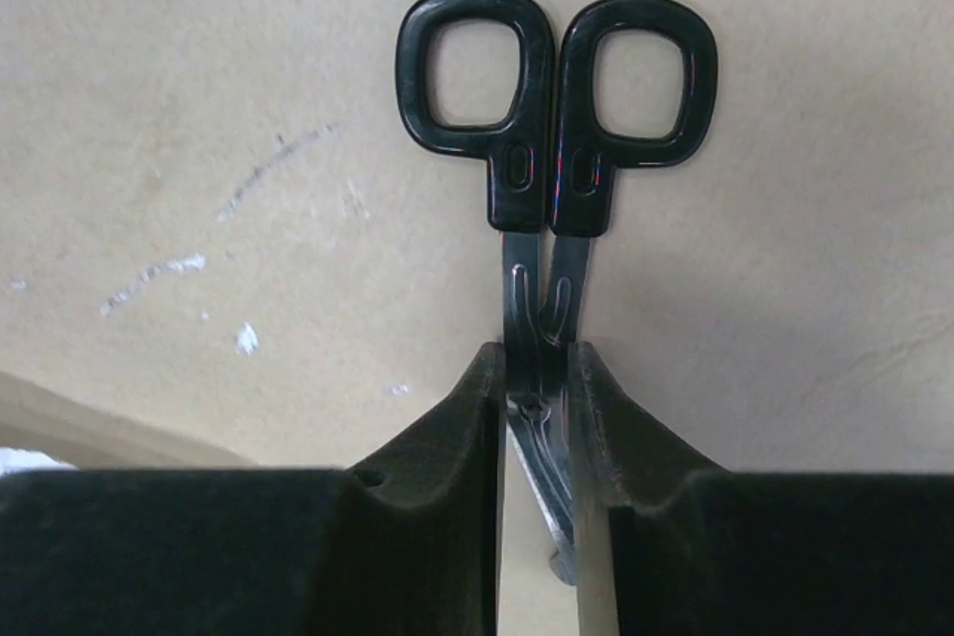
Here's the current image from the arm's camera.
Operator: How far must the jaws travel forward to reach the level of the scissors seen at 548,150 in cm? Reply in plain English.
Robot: Along the tool axis, the scissors seen at 548,150 sits beyond the tool tip by 2.4 centimetres.
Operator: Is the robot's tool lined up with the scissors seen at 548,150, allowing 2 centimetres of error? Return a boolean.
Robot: false
